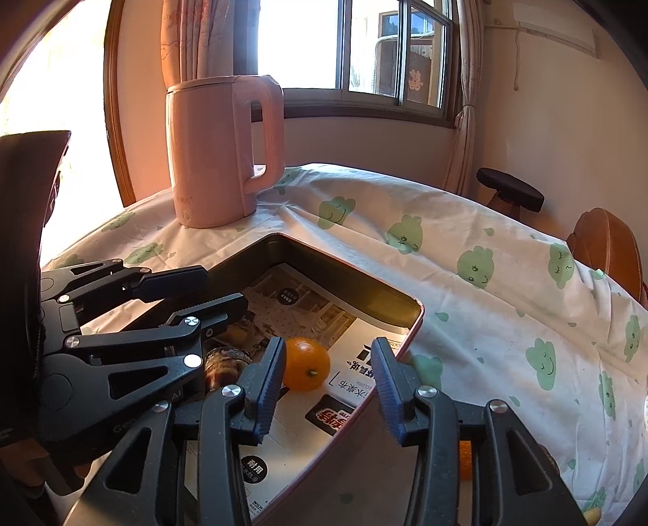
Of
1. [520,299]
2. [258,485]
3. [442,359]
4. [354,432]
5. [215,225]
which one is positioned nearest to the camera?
[258,485]

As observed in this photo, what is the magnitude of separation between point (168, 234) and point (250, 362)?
275 mm

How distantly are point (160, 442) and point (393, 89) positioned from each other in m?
1.889

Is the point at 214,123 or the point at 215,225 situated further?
the point at 215,225

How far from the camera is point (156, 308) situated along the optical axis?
0.486 feet

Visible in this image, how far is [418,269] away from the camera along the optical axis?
0.825ft

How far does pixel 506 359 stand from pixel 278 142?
344 mm

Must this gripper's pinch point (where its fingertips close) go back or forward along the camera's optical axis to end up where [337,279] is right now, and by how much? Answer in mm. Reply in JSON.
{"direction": "forward", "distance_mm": 78}

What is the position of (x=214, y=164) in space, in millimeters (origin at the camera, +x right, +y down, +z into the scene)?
(-149, -152, 279)

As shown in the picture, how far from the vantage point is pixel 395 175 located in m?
1.583

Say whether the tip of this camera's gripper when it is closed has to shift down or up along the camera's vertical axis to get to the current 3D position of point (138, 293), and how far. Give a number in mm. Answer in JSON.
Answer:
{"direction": "up", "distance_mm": 28}

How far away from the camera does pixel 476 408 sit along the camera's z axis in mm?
66

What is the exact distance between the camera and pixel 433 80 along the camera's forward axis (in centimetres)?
139.0

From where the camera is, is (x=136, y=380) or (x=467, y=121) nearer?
(x=136, y=380)

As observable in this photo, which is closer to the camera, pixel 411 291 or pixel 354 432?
pixel 354 432

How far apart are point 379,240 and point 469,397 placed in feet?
0.626

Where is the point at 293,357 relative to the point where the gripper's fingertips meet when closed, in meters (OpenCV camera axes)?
(-0.021, 0.010, 0.012)

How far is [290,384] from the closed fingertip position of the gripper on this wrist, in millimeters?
42

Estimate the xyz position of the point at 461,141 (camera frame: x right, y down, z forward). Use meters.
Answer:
(1.138, -1.164, 1.636)

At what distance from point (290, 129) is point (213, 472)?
1228mm

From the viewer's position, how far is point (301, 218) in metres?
0.318

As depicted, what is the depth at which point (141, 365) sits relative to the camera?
0.070 meters

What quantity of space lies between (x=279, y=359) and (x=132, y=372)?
2.43 inches

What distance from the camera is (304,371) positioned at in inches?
5.54

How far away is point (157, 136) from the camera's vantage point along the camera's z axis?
662mm

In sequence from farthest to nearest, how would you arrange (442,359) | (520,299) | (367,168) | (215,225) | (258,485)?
1. (367,168)
2. (215,225)
3. (520,299)
4. (442,359)
5. (258,485)

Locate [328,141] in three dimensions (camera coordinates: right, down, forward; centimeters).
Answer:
(0.9, -71.3, 115.4)
